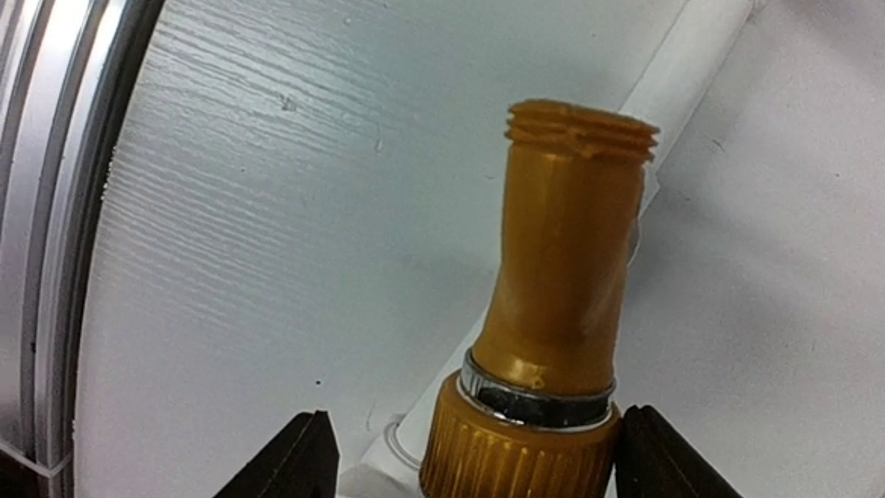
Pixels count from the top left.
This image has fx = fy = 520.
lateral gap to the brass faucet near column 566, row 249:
right: 1.1 cm
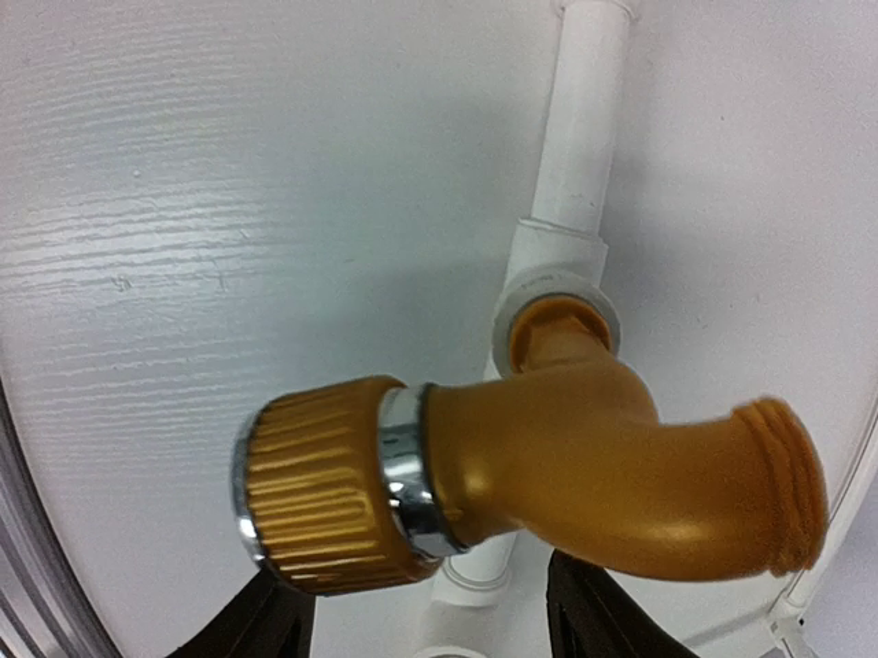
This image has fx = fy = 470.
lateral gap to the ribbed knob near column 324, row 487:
left: 1.7 cm
